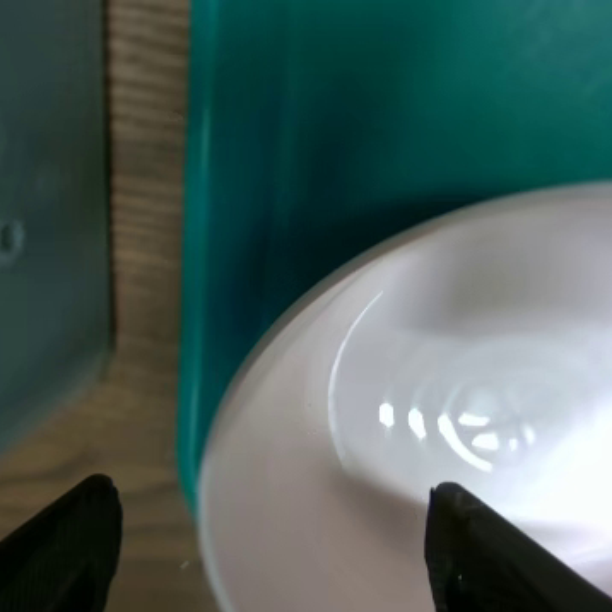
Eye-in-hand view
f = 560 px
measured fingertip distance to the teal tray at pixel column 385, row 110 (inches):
3.1
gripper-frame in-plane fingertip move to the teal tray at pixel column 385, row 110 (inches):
right 0.9; up 2.3
